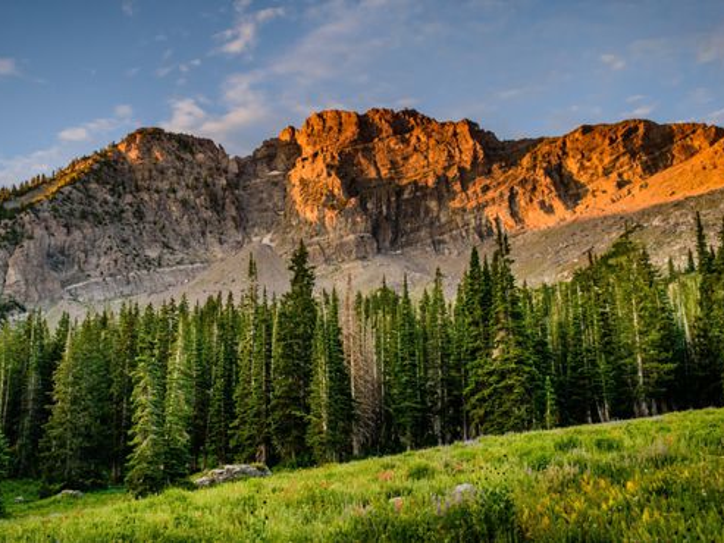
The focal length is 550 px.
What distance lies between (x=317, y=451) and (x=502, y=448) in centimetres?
3100

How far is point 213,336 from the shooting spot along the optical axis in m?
69.6

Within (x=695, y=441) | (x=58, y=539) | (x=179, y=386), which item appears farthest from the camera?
(x=179, y=386)

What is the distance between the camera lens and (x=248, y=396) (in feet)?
162

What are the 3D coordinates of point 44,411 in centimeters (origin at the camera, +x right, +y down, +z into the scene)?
(-3946, 1749, 6672)

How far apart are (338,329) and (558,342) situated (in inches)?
983

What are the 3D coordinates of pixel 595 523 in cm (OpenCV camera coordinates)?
(213, 231, 516)

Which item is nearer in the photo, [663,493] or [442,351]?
[663,493]

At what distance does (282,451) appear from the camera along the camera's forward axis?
46211mm

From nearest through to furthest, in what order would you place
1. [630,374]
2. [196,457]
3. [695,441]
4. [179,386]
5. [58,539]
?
1. [58,539]
2. [695,441]
3. [179,386]
4. [630,374]
5. [196,457]

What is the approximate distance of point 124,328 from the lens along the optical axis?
67.0 meters

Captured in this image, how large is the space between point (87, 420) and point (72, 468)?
4733 mm

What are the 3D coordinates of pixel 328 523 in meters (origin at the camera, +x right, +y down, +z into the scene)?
(-0.48, 3.53, 7.71)

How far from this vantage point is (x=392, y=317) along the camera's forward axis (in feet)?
232

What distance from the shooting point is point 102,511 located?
1398 cm

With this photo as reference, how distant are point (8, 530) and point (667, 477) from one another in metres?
12.6

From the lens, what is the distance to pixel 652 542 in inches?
180

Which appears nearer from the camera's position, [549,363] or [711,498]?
[711,498]

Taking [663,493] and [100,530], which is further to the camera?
[100,530]

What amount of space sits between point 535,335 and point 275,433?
80.5 ft

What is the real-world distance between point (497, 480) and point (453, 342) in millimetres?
50833

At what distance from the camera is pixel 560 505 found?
233 inches

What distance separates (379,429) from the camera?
60.8 m
